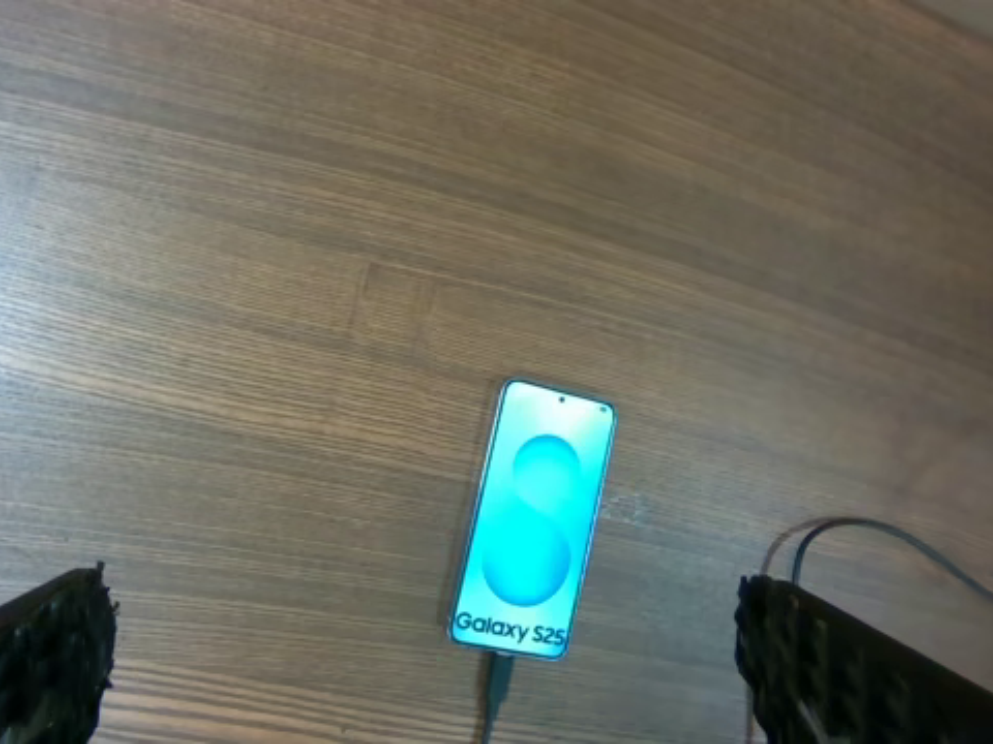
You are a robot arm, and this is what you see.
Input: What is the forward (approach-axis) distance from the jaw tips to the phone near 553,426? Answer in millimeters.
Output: 254 mm more.
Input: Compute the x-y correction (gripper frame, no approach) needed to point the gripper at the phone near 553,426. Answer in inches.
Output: Shift 2.5 in right and 4.7 in down.
